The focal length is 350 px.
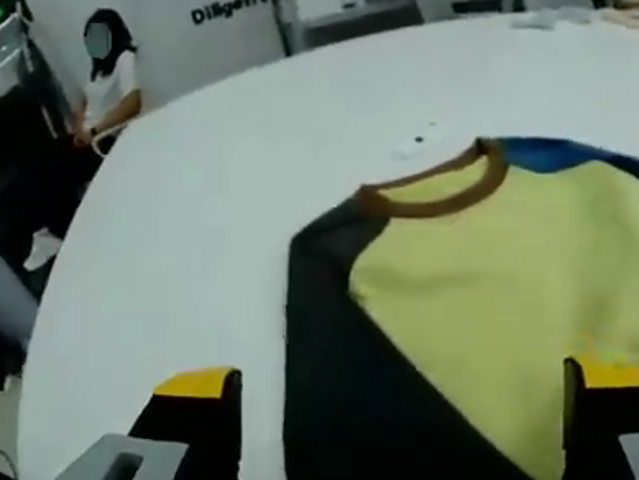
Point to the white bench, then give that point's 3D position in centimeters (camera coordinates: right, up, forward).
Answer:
[193,240], at (-12.1, -0.3, 31.8)

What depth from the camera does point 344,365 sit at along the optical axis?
0.591 ft

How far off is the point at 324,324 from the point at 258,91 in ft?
1.794

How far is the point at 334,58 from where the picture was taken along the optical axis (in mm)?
682

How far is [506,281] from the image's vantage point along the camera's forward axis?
0.190 metres

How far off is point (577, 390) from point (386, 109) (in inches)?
15.97

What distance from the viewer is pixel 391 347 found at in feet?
0.590

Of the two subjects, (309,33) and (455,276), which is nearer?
(455,276)

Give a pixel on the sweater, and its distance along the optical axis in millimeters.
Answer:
(521, 306), 175 millimeters

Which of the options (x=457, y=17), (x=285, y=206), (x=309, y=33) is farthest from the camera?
(x=309, y=33)

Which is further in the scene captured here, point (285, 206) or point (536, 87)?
point (536, 87)

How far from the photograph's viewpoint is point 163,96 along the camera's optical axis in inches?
84.47

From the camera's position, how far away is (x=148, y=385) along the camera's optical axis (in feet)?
0.694

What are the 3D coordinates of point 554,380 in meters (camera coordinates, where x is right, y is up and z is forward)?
(0.114, -0.076, 0.138)

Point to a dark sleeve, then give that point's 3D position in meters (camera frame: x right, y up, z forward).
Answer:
(340, 388), at (0.008, -0.077, 0.171)

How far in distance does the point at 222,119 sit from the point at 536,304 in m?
0.537

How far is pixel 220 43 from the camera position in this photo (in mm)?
2071

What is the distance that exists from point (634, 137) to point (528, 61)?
0.290 meters

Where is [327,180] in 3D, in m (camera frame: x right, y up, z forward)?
(0.007, 0.057, 0.331)

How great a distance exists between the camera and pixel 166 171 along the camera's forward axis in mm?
457
